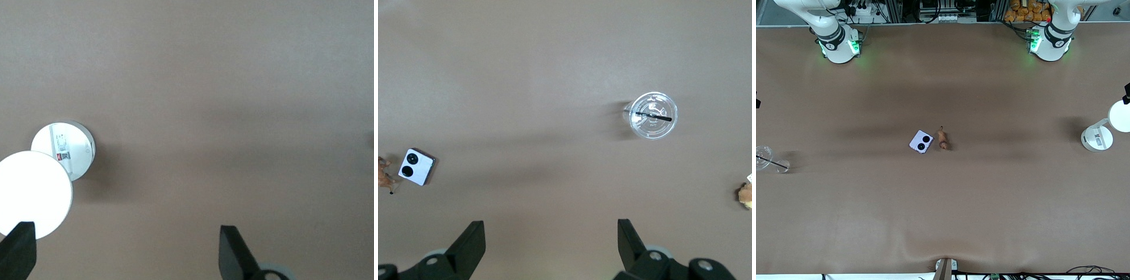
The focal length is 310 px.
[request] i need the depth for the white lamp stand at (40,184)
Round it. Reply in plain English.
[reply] The camera is 0.42 m from the white lamp stand at (40,184).
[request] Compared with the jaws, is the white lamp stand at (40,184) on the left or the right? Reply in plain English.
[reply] My answer: left.
